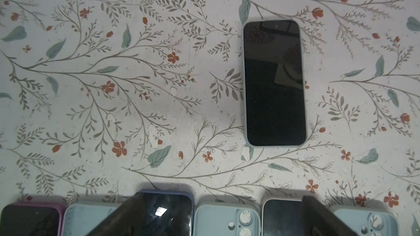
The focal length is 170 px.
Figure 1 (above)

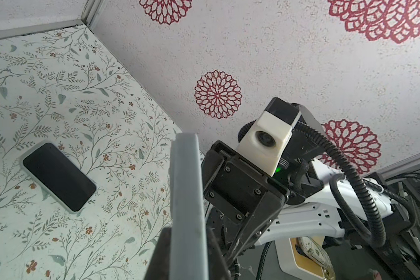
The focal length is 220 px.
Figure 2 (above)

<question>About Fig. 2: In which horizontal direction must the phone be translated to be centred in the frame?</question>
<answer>Right</answer>
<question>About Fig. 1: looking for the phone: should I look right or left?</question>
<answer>Right</answer>
